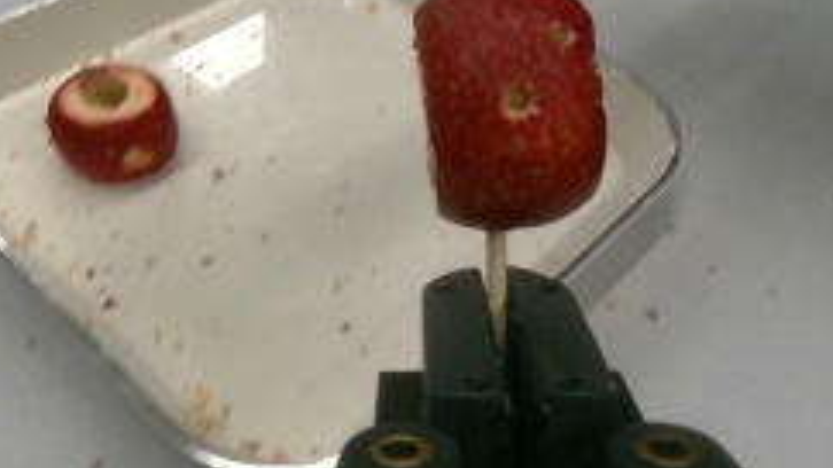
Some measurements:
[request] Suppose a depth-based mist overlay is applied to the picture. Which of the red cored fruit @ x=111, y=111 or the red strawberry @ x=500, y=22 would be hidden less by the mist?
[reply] The red strawberry
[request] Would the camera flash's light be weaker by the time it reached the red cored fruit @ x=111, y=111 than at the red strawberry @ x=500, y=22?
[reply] Yes
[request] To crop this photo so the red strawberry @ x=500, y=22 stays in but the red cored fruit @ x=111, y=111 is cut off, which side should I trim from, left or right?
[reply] Left
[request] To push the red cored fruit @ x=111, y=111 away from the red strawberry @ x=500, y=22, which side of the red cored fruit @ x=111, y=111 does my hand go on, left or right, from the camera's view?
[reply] Right
